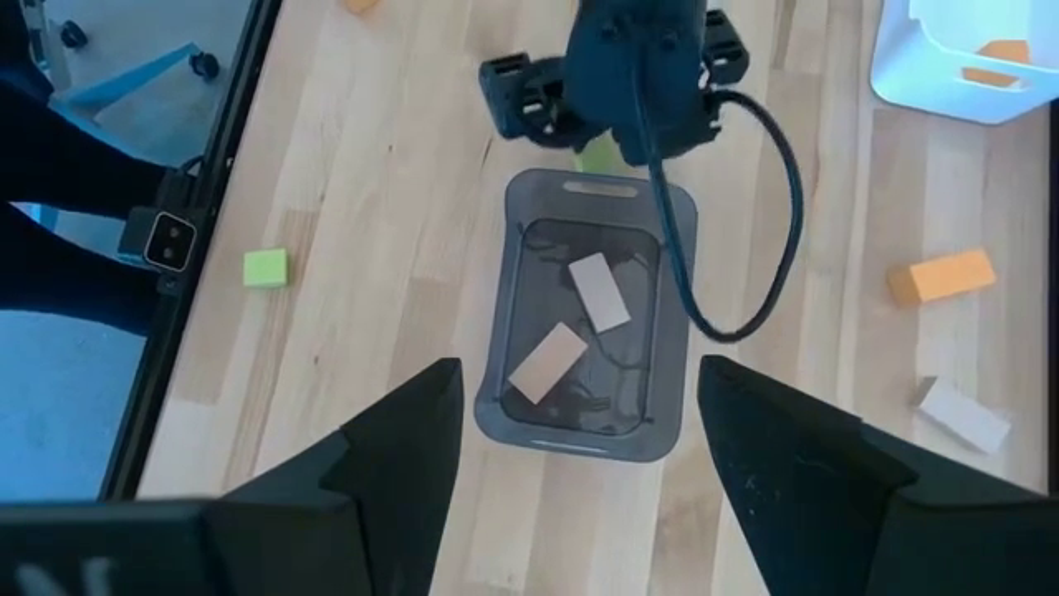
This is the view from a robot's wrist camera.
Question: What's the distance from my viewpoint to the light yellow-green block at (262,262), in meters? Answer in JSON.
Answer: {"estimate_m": 0.457}

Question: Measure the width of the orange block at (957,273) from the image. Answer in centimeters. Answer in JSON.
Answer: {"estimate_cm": 3.1}

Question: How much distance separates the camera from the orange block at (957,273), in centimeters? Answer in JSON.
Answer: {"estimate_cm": 42.1}

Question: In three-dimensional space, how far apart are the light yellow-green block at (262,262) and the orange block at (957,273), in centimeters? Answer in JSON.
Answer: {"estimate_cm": 57.0}

